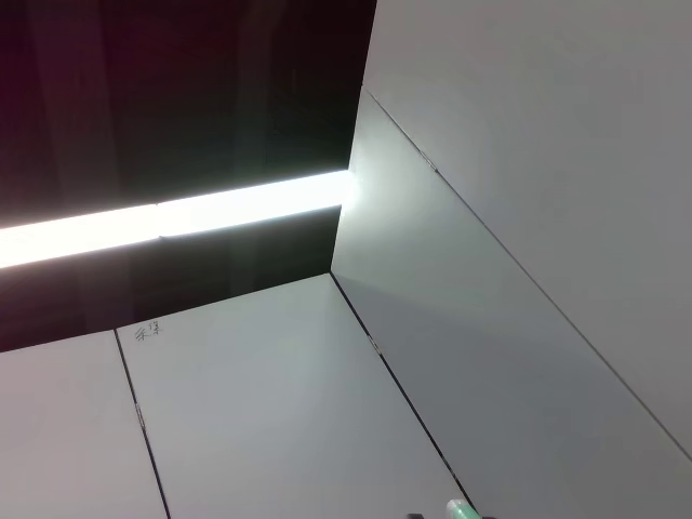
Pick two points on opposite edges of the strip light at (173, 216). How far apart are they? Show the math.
Physical span ~ 11.8 cm
Edge pixels: (170, 201), (177, 236)
Span in pixels = sqrt((177 - 170)**2 + (236 - 201)**2) = 36 px
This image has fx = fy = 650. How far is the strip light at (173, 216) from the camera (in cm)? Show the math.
Depth = focal length * physical span / span in pixels = 650 * 11.8 / 36 = 213.1 cm
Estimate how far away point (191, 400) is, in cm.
107.7
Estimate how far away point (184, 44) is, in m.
1.946
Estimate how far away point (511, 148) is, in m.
0.750
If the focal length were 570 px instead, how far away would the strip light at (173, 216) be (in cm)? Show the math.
Depth = focal length * physical span / span in pixels = 570 * 11.8 / 36 = 186.8 cm
